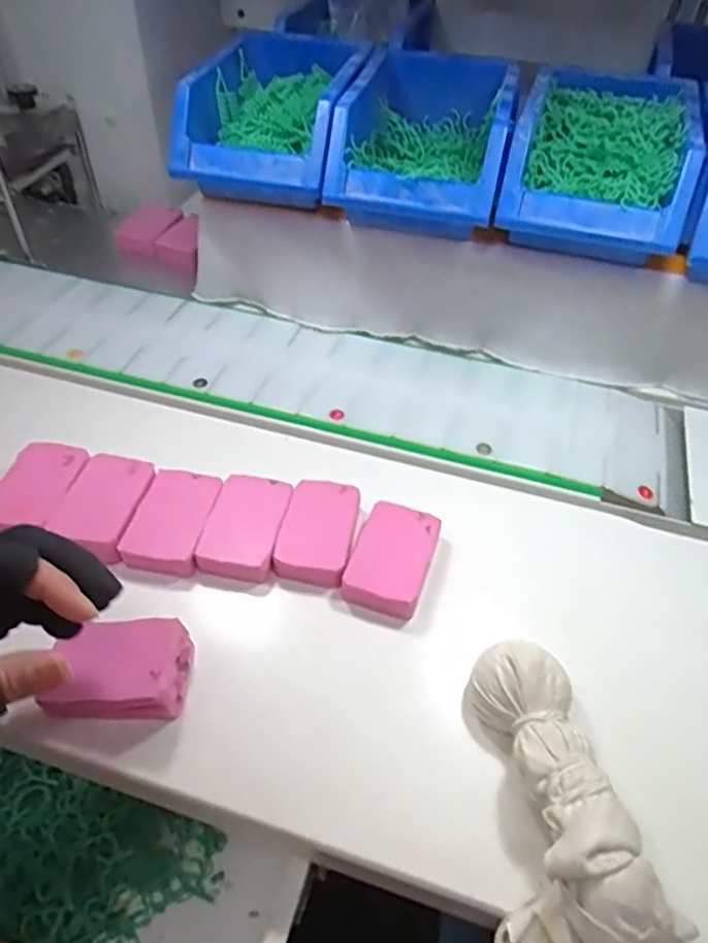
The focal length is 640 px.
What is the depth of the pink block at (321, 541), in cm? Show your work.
Opposite edges: (329, 482), (303, 583)
True span ≈ 6.7 cm
Span in pixels = √((329 − 303)² + (583 − 482)²) = 104 px
Depth = focal length × true span / span in pixels = 640 × 6.7 / 104 = 41.2 cm
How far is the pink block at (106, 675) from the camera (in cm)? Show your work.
Opposite edges: (36, 700), (184, 703)
True span ≈ 7.8 cm
Span in pixels = √((184 − 36)² + (703 − 700)²) = 148 px
Depth = focal length × true span / span in pixels = 640 × 7.8 / 148 = 33.7 cm
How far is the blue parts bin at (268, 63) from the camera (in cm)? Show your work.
Opposite edges: (178, 82), (351, 82)
True span ≈ 14.8 cm
Span in pixels = 351 − 178 = 173 px
Depth = focal length × true span / span in pixels = 640 × 14.8 / 173 = 54.8 cm
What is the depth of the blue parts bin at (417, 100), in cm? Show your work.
Opposite edges: (437, 53), (409, 232)
True span ≈ 14.7 cm
Span in pixels = √((437 − 409)² + (232 − 53)²) = 181 px
Depth = focal length × true span / span in pixels = 640 × 14.7 / 181 = 52.0 cm
